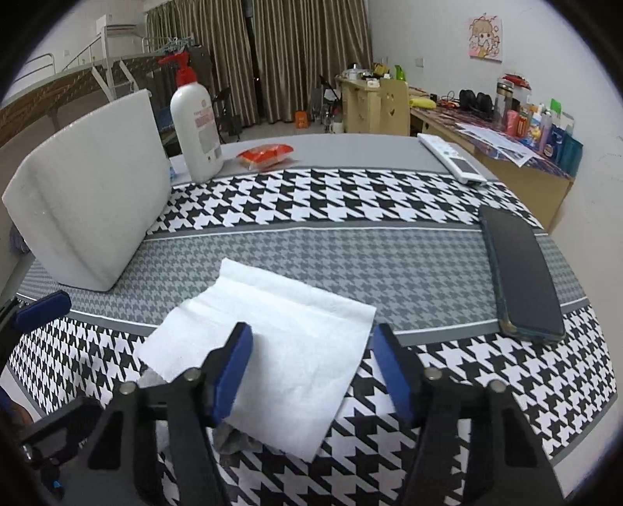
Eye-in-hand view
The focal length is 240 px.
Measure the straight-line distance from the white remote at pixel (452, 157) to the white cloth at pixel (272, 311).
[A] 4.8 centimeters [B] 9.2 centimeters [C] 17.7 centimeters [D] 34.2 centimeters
[D]
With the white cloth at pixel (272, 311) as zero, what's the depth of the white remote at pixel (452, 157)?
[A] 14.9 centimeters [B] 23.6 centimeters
[A]
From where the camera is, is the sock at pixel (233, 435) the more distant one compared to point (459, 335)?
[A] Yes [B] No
[B]
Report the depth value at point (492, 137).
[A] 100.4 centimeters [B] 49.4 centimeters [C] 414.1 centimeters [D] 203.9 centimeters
[B]
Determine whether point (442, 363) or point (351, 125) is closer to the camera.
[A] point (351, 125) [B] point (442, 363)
[B]
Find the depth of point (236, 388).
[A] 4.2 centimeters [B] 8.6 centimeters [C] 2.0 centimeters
[B]
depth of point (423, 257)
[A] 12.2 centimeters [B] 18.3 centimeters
[B]
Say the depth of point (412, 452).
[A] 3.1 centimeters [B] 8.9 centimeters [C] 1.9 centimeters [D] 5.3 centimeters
[B]
